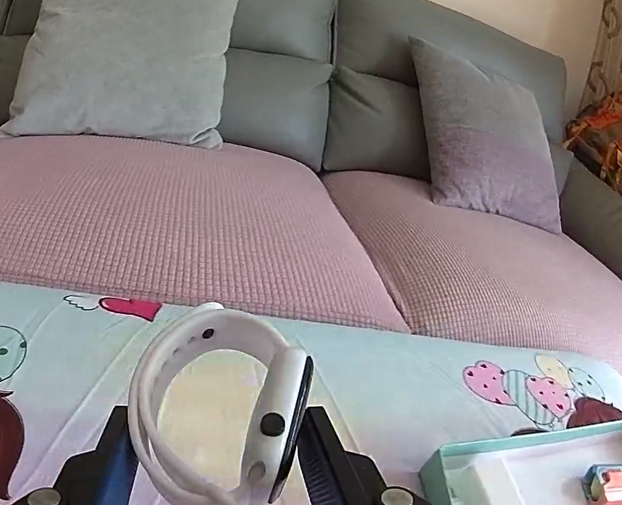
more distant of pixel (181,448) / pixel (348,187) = pixel (348,187)
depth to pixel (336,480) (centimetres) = 8
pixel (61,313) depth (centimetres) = 30
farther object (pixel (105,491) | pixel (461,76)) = pixel (461,76)
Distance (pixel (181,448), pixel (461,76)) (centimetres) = 94
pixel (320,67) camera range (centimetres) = 94
